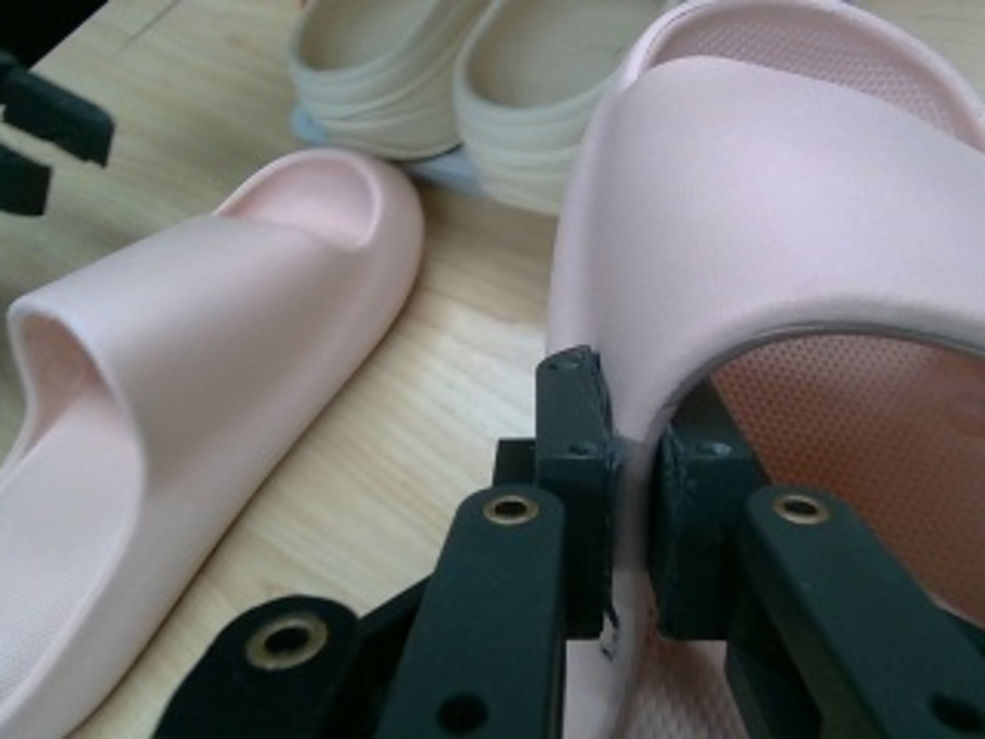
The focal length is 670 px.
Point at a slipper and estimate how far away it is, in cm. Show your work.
Pixel: (195, 346)
Edges: (14, 345), (236, 516)
Apparent size = sqrt((236 - 14)**2 + (516 - 345)**2) = 280 px
Actual size ~ 9.9 cm
Depth = focal length * actual size / apparent size = 670 * 9.9 / 280 = 23.7 cm
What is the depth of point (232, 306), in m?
0.228
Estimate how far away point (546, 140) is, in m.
0.221
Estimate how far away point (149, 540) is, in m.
0.221
